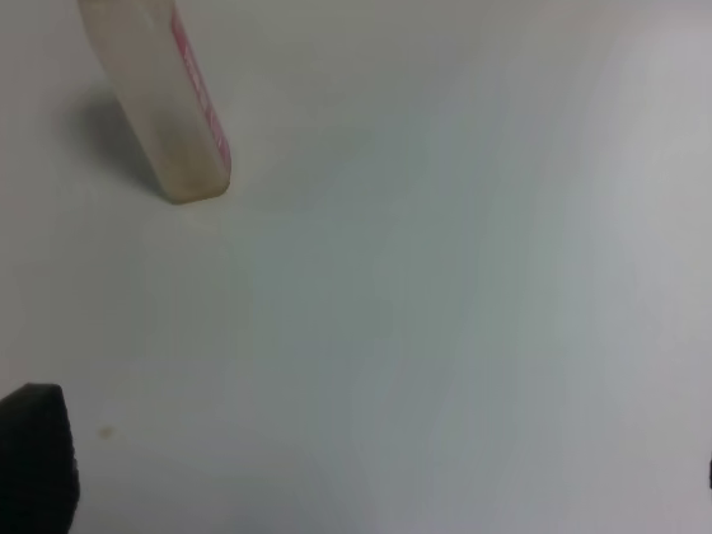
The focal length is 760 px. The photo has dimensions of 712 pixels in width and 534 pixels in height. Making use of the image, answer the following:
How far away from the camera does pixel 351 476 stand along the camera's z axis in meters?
0.332

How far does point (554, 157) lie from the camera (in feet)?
1.419

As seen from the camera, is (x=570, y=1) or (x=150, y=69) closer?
(x=150, y=69)

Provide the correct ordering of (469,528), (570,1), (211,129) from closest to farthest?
(469,528), (211,129), (570,1)

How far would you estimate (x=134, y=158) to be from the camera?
464 millimetres

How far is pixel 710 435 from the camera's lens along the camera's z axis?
1.075 feet

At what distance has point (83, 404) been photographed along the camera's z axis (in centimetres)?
36.6

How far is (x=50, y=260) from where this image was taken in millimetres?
422

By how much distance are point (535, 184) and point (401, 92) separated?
111 millimetres

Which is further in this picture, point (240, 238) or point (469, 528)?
point (240, 238)

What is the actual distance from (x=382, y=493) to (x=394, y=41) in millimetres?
306

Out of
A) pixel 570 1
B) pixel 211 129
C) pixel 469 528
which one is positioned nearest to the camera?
pixel 469 528

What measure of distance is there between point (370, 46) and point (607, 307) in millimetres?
241

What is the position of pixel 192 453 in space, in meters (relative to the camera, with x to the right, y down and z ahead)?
(-0.073, 0.083, 0.346)

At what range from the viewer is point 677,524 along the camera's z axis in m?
0.307

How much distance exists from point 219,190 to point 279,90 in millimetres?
92

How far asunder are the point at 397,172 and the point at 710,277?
0.173 metres

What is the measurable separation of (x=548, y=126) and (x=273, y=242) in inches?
6.88

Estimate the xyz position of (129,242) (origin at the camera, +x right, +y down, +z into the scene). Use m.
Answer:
(-0.124, -0.014, 0.424)

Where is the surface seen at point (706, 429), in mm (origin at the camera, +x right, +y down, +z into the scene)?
(150, 70, 329)

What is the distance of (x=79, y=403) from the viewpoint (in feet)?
1.202

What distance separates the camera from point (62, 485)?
0.384ft
